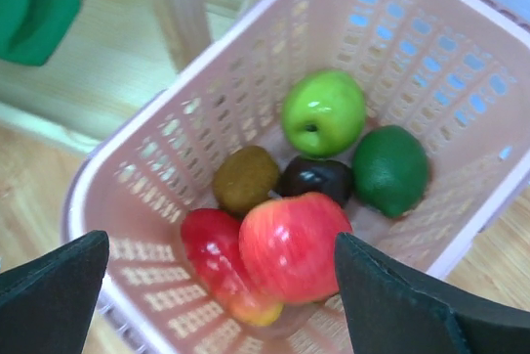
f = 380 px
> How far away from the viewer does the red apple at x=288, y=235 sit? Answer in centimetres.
About 25.5 centimetres.
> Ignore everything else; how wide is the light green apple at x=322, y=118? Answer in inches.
About 3.1 inches.
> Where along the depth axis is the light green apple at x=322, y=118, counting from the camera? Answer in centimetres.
About 33.7 centimetres.
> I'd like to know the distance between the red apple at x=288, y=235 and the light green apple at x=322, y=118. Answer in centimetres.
About 13.2 centimetres.
